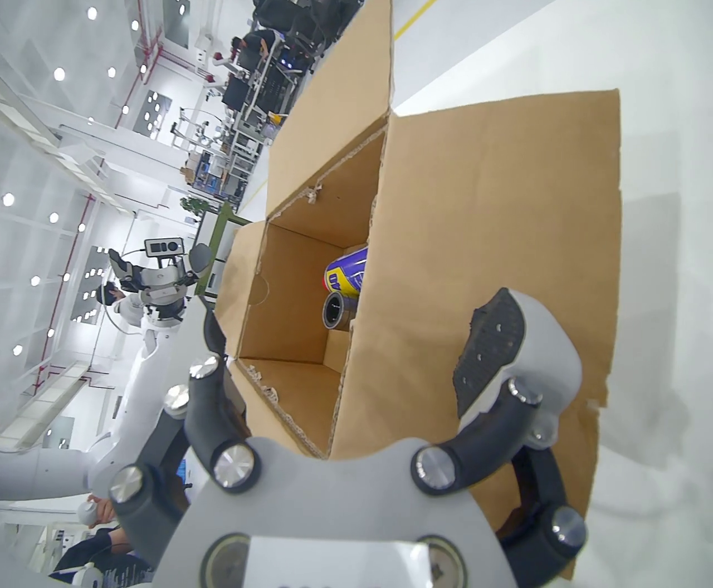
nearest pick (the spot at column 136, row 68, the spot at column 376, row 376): The spot at column 376, row 376.
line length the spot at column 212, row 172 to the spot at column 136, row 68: 2.8m.
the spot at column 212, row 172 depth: 5.0m.
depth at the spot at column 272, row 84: 3.9m.
